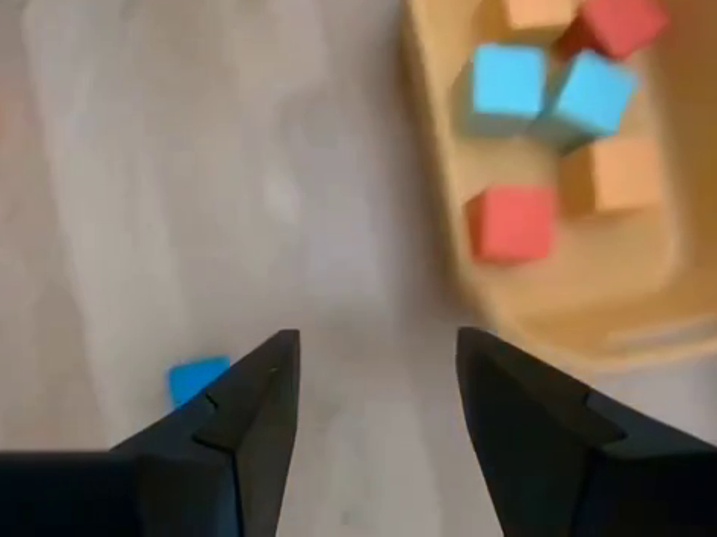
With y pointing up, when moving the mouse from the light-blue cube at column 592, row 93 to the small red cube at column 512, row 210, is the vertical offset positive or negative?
negative
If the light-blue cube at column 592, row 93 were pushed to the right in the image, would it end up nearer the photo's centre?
no
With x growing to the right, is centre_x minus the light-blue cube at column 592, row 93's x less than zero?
yes
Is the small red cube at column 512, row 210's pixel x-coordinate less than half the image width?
no
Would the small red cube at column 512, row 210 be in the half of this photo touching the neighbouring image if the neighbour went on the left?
no
